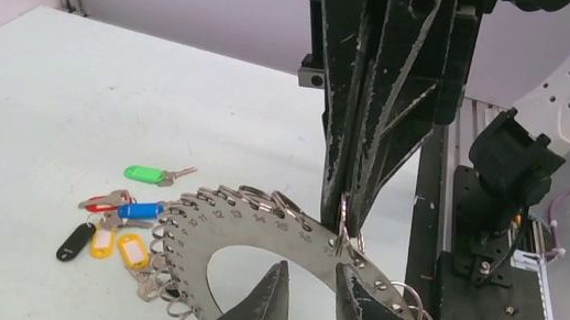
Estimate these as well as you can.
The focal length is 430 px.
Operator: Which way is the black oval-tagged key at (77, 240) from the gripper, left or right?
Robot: Left.
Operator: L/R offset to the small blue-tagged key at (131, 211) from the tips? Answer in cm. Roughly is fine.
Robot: Left: 20 centimeters.
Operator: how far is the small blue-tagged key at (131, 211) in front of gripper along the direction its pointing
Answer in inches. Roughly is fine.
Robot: Around 9 inches.
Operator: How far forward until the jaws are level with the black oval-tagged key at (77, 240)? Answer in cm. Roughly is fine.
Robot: Around 18 centimeters.
